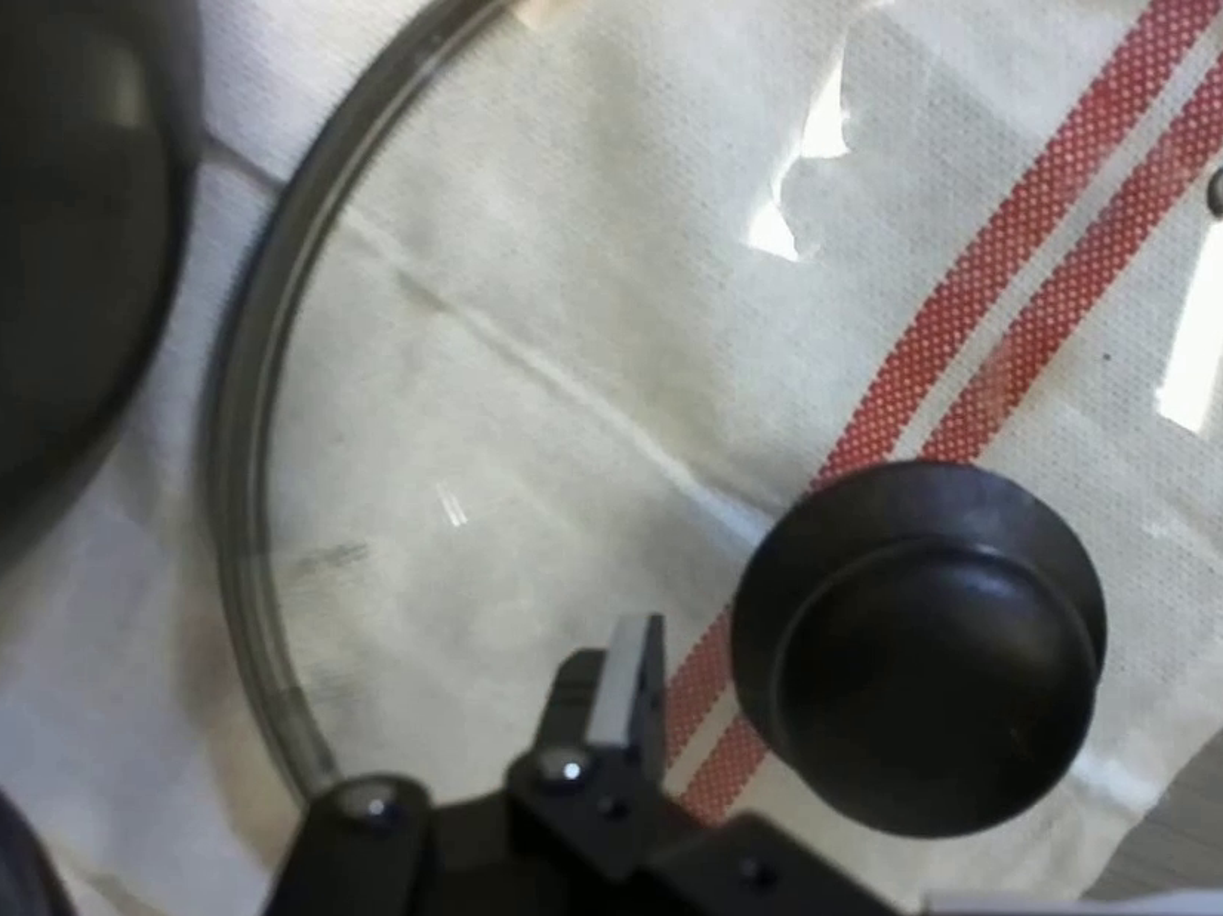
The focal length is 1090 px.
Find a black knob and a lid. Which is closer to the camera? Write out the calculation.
Black knob: at (918, 616), depth: about 15.6 cm
Lid: at (1142, 253), depth: about 18.9 cm
Comparison: 15.6 < 18.9
Closer: black knob
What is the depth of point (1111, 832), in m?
0.22
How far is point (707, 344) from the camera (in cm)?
19.8
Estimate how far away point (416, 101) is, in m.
0.19
